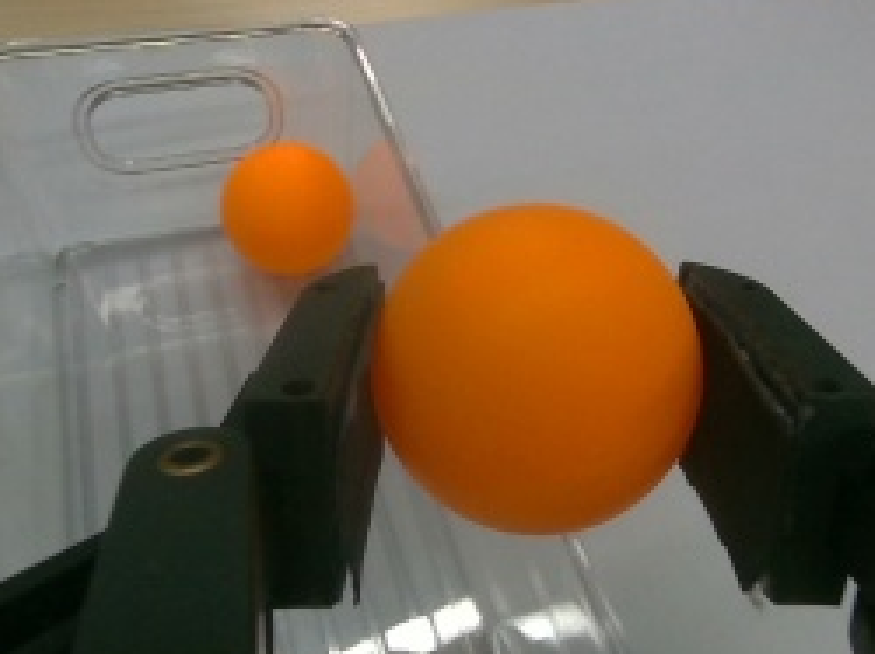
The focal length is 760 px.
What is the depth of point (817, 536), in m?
0.068
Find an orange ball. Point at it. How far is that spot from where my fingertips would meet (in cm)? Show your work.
Where the fingertips would meet: at (520, 330), depth ≈ 11.4 cm
Orange ball: at (540, 344), depth ≈ 7.0 cm
Forward = object depth − fingertip depth = 7.0 − 11.4 = -4.4 cm
Right of the fingertips ≈ -0.2 cm
Down from the fingertips ≈ -0.2 cm
Straight-line distance = √(forward² + right² + down²) = √((-4.4)² + (-0.2)² + (-0.2)²) = 4.4 cm
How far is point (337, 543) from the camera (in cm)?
7.1
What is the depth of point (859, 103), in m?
0.345
